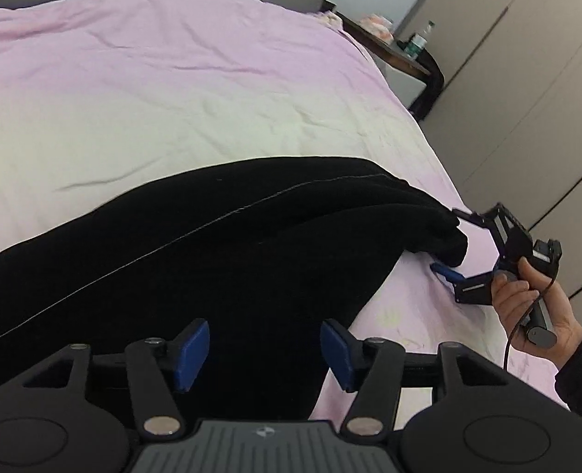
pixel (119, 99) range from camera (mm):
376
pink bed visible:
Yes.
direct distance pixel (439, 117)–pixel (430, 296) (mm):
1465
